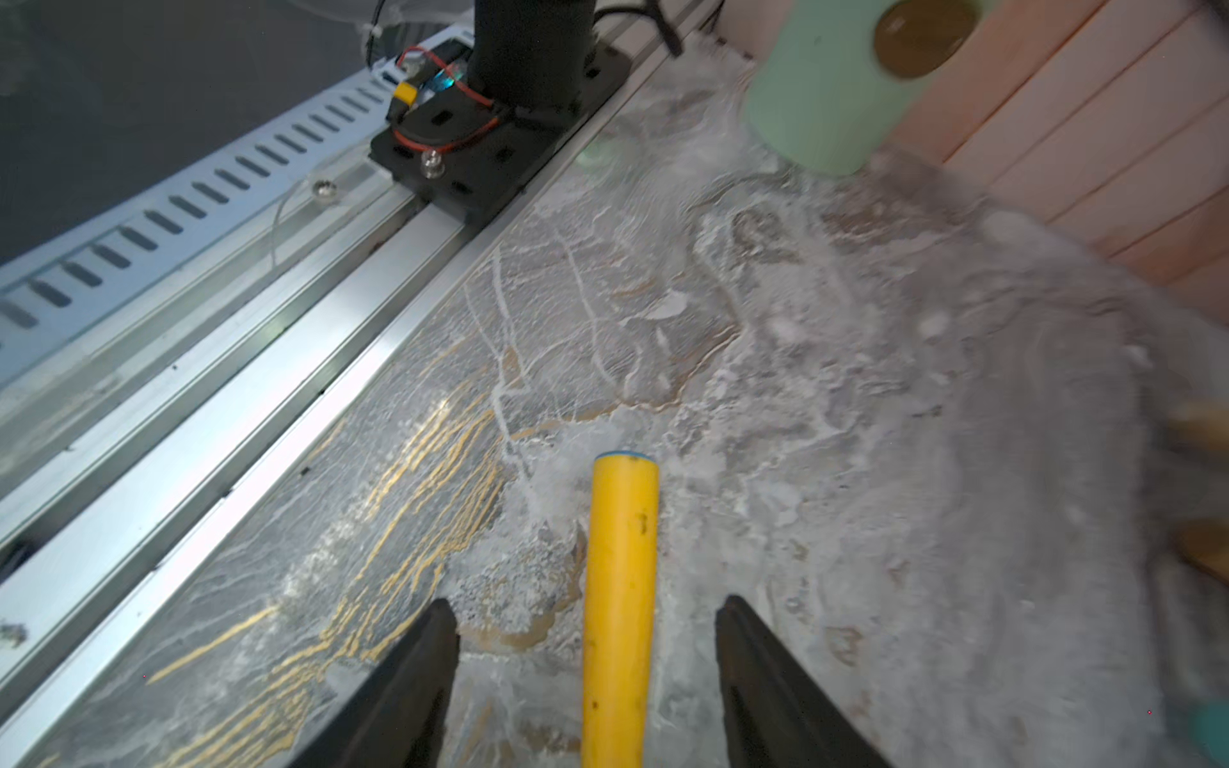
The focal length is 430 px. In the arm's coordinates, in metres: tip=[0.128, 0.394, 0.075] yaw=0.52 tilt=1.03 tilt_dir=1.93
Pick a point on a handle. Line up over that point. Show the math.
Handle: at (621, 564)
Spot straight below the gripper: (546, 635)
Gap right in the image ≈ 0.019 m
Gap up in the image ≈ 0.018 m
Image right, in the arm's axes = (cos(yaw), sin(yaw)) = (cos(0.52), sin(0.52)) = (0.868, 0.497)
Image up, in the arm's axes = (-sin(yaw), cos(yaw)) = (-0.497, 0.868)
Move = gap right · image right + gap up · image up = 0.019 · (0.868, 0.497) + 0.018 · (-0.497, 0.868) = (0.008, 0.025) m
New position = tip + move = (0.128, 0.394) + (0.008, 0.025) = (0.136, 0.419) m
Length of the move = √(0.008² + 0.025²) = 0.026 m
Lined up before the move (within 0.02 m)? 0.026 ≥ 0.02, so no
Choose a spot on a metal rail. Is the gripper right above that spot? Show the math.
Metal rail: at (267, 372)
Spot straight below the gripper: (546, 635)
Gap right in the image ≈ -0.115 m
Gap up in the image ≈ 0.082 m
Image right, in the arm's axes = (cos(yaw), sin(yaw)) = (cos(0.52), sin(0.52)) = (0.868, 0.497)
Image up, in the arm's axes = (-sin(yaw), cos(yaw)) = (-0.497, 0.868)
Move = gap right · image right + gap up · image up = -0.115 · (0.868, 0.497) + 0.082 · (-0.497, 0.868) = (-0.141, 0.014) m
New position = tip + move = (0.128, 0.394) + (-0.141, 0.014) = (-0.013, 0.408) m
Length of the move = √((-0.141)² + 0.014²) = 0.142 m
Lined up (within 0.02 m)? 0.142 ≥ 0.02, so no
